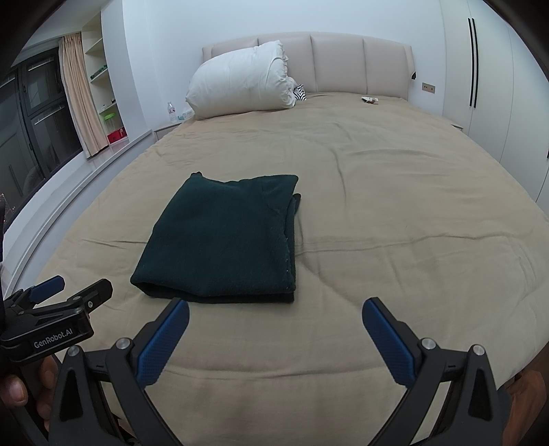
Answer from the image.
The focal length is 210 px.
Measured from the camera, the closer of the point at 376,293 and the point at 336,414 is the point at 336,414.
The Euclidean distance from the point at 291,342 to the point at 447,263 measures 26.9 cm.
The depth of the point at 184,360 is 19.9 cm.
